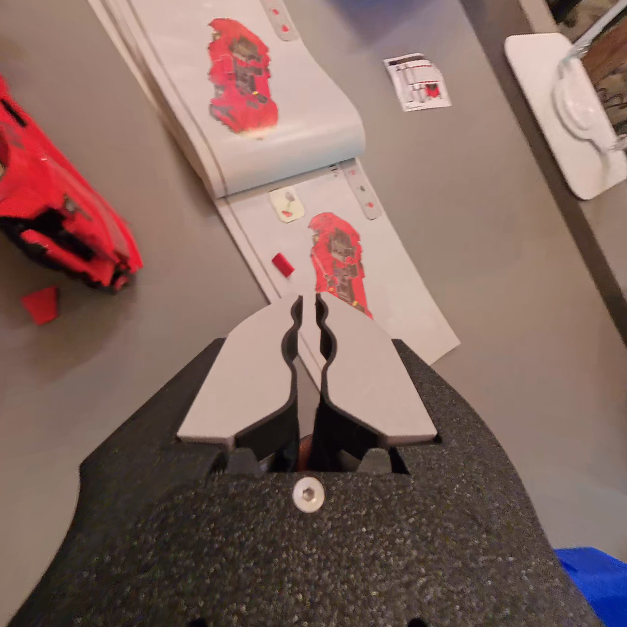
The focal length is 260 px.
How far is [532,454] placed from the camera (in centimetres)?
23.8

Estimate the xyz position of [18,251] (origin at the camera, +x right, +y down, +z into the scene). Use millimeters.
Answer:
(-156, -33, 139)

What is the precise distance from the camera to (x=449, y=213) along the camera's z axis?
250 millimetres

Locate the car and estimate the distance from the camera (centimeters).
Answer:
[61, 210], 9.4 centimeters

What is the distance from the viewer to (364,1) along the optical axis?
0.255 metres

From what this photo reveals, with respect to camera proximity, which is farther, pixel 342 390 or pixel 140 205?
pixel 140 205

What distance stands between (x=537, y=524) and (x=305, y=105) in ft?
0.791

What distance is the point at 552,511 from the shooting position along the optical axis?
0.235 metres

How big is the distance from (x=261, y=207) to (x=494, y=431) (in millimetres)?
266

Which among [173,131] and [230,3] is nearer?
[173,131]

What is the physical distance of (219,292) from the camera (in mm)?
171

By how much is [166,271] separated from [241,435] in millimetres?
134

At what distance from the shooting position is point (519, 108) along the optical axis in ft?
1.042

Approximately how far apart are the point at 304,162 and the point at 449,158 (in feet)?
0.547

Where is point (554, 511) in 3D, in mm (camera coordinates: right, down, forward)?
(216, 177, 236)

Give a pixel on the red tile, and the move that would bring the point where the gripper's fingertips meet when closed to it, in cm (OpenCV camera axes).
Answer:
[282, 264], offset (-1.9, -2.5, 3.6)

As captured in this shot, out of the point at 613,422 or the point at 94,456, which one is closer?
the point at 94,456

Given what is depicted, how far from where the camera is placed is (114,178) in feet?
0.524

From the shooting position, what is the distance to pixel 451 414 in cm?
6.9
